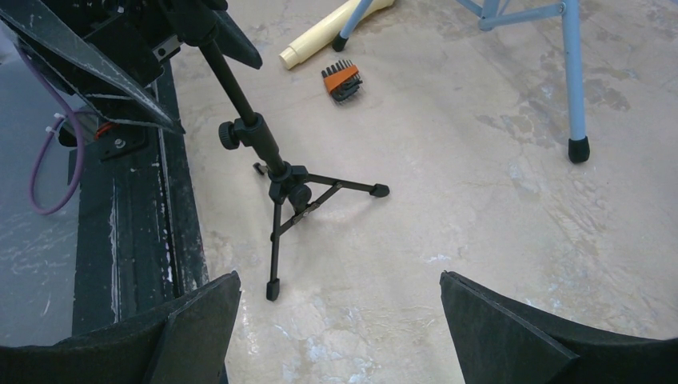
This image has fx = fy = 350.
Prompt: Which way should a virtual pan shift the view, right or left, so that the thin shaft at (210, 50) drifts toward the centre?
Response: Left.

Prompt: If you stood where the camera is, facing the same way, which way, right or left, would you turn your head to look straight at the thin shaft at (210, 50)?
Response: Left.

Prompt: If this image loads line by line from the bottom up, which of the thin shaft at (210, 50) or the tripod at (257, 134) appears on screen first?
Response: The tripod.

